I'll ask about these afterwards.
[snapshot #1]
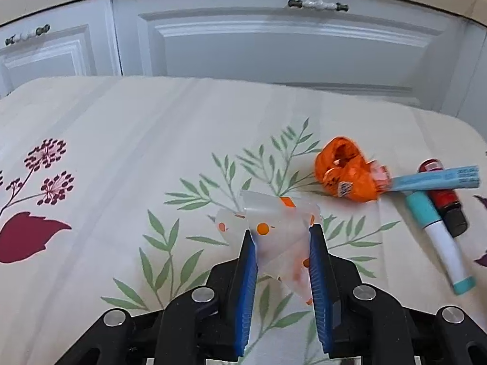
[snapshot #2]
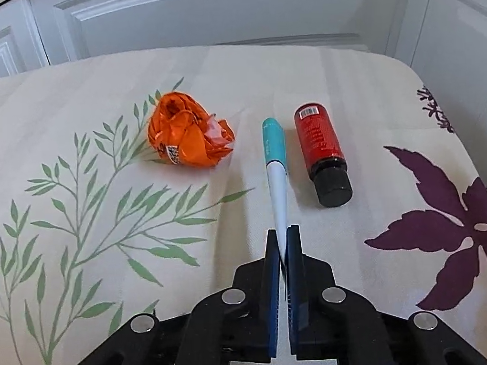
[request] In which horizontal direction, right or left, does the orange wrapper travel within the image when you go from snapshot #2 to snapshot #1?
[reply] right
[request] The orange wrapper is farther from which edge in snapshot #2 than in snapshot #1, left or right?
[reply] right
